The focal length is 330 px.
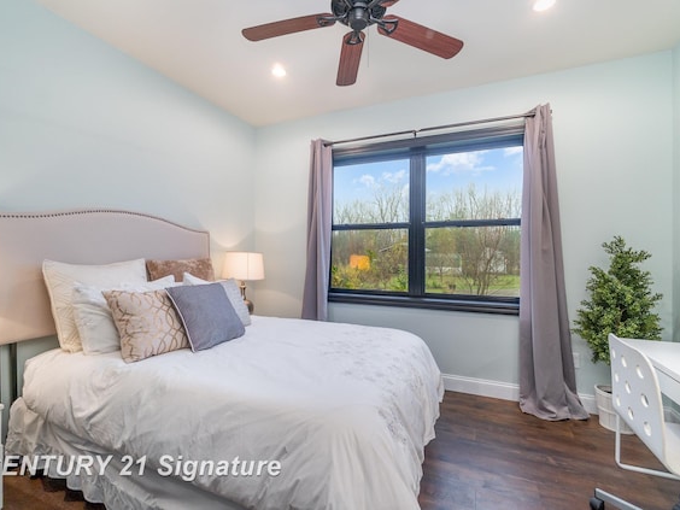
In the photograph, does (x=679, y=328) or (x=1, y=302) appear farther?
(x=679, y=328)

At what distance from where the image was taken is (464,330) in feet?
9.83

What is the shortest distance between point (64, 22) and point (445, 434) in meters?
3.74

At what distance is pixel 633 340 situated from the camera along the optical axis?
6.45 feet

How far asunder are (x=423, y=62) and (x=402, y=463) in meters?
2.70

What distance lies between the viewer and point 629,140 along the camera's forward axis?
2570 millimetres

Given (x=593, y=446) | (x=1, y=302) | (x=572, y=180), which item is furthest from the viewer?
(x=572, y=180)

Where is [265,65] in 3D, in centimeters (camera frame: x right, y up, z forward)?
(-60, 153, 264)

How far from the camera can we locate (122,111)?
246cm

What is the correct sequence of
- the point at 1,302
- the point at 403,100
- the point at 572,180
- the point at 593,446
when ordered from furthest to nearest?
1. the point at 403,100
2. the point at 572,180
3. the point at 593,446
4. the point at 1,302

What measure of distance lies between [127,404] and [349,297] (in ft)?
7.47

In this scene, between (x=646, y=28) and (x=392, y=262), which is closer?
(x=646, y=28)

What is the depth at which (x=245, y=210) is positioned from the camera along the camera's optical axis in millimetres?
3755

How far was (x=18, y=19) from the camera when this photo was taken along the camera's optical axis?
75.0 inches

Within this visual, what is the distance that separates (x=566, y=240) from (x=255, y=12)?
2.84 m

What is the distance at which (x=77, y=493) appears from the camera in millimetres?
1621

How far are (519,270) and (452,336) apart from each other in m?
0.83

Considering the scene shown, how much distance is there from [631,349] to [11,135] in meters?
3.35

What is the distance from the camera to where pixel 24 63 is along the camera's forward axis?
1.93 meters

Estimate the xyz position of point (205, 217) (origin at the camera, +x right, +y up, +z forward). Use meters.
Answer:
(-1.33, 0.37, 3.22)

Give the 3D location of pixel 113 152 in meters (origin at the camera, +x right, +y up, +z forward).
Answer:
(-1.68, 0.76, 2.41)

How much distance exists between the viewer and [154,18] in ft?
6.96

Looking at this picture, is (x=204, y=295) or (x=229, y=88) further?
(x=229, y=88)
